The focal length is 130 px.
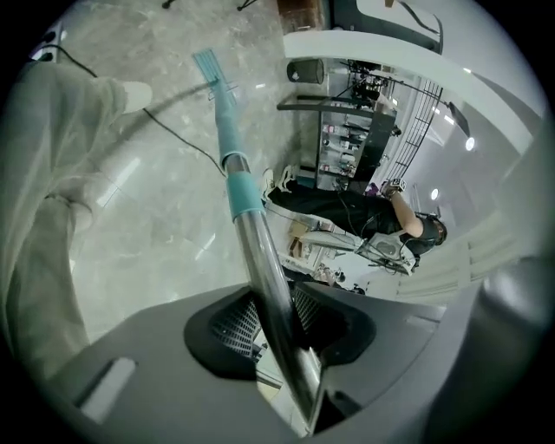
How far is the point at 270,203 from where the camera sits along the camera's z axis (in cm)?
138.4

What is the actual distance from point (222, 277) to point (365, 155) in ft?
5.061

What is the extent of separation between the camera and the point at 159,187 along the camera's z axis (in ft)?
1.363

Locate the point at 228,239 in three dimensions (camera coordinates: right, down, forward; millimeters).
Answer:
(-376, 146, 956)

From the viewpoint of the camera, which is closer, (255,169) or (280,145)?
(255,169)

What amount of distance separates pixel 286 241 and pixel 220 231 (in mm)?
1925

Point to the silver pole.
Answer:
(270, 285)

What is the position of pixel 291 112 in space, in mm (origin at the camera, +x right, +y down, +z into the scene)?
(137, -1063, 1060)

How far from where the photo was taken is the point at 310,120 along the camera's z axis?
1232 mm

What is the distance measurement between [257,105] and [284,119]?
15.69 inches

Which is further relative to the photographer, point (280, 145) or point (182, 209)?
point (280, 145)

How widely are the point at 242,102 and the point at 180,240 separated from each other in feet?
2.752

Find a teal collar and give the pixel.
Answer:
(243, 192)

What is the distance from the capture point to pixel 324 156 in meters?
1.224

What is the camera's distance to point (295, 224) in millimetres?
2469

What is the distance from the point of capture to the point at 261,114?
75.5 centimetres

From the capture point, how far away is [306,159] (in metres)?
1.694

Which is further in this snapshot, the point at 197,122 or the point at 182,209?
the point at 182,209

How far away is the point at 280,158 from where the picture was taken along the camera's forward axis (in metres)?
1.221
